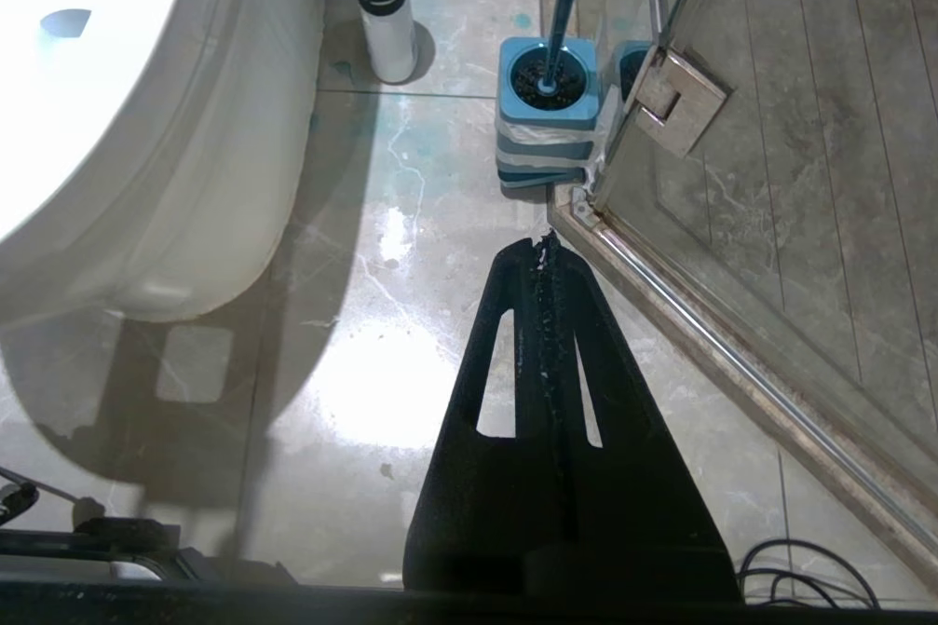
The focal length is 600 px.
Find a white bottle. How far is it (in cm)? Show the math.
Location: (387, 13)
Edges: (363, 20), (411, 13)
Span in the image = √((411 − 363)² + (20 − 13)²) = 49 px
Actual span ≈ 5.4 cm
Depth = focal length × actual span / span in the image = 600 × 5.4 / 49 = 66.1 cm
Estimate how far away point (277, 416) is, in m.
0.65
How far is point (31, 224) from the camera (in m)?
0.25
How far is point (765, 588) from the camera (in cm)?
58.8
